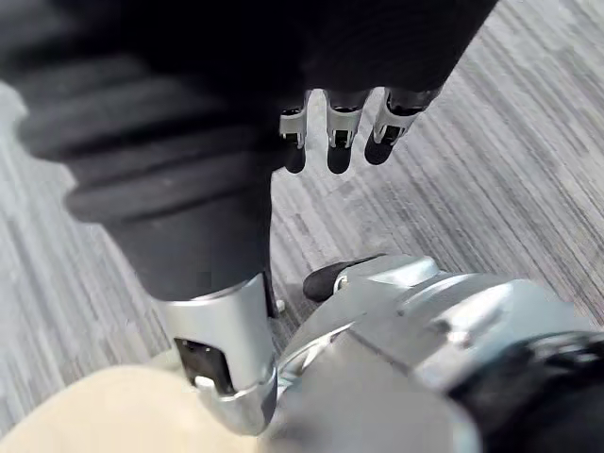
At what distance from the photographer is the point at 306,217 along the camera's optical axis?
0.612 meters

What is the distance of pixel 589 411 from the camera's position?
0.265 ft

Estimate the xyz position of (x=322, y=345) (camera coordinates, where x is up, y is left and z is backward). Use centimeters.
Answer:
(-5.9, -1.5, -15.5)

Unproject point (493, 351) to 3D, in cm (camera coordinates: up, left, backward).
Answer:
(-4.3, -7.4, -10.7)

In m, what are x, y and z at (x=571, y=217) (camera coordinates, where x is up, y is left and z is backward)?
(0.035, -0.488, -0.500)

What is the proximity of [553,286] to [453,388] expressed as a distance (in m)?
0.554

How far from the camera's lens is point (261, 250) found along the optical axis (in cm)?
6.7

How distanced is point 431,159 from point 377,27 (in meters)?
0.583

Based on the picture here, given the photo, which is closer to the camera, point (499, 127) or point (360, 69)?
point (360, 69)

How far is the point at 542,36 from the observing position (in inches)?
21.29

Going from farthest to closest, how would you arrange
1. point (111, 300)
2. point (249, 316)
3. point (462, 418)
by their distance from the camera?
point (111, 300) → point (462, 418) → point (249, 316)

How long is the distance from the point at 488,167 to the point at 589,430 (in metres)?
0.571

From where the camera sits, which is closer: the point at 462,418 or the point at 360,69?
the point at 360,69

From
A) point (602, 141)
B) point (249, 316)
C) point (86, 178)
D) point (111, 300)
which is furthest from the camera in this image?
point (111, 300)

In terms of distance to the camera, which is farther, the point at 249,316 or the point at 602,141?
the point at 602,141

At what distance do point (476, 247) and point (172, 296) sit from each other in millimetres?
591

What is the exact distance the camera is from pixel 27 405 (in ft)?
2.373

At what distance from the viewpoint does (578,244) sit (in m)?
0.493

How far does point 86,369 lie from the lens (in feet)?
2.274

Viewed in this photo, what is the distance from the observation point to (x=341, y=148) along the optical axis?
0.611 feet

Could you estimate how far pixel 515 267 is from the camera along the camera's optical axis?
0.512m

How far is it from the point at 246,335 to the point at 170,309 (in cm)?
2.0

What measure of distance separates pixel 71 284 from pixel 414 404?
889 mm
